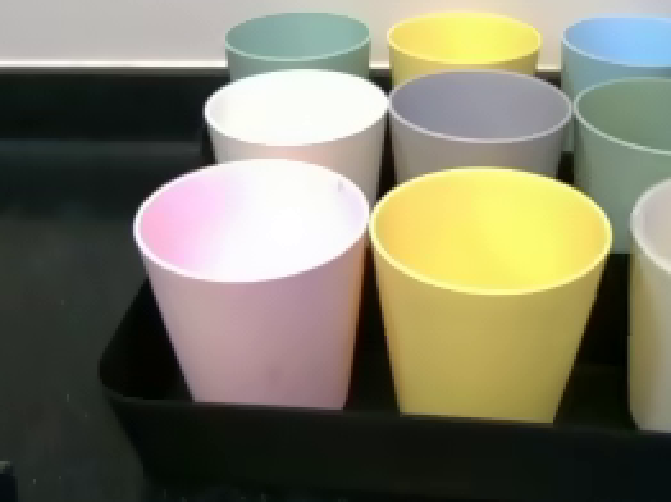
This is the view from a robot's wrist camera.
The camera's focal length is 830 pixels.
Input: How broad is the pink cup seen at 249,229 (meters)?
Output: I'd say 0.066 m.
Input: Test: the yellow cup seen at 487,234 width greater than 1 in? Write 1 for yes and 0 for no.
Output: 1
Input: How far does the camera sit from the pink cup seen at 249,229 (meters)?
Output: The depth is 0.306 m.
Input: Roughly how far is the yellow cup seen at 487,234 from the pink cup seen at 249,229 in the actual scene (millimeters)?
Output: My estimate is 88 mm.
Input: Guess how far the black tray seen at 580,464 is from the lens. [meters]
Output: Close to 0.273 m.
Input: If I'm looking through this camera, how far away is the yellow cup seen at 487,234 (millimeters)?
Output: 309 mm or so.
